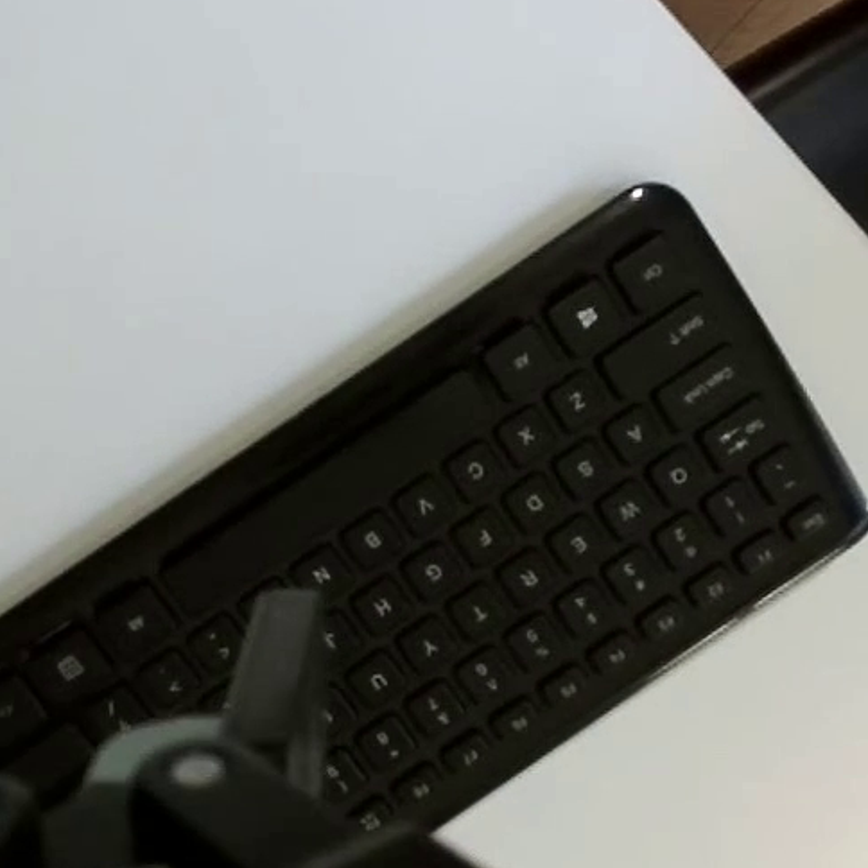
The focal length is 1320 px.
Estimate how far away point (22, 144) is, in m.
0.369
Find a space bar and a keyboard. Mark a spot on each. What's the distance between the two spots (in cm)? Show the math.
Space bar: at (264, 540), depth ~ 39.4 cm
Keyboard: at (560, 486), depth ~ 40.7 cm
Offset in the image plane ~ 9.1 cm
Depth offset = 40.7 - 39.4 = 1.3 cm
Total distance = sqrt(offset in the image plane**2 + depth offset**2) = sqrt(9.1**2 + 1.3**2) = 9.2 cm
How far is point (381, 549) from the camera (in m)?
0.399
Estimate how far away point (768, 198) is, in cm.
41.4
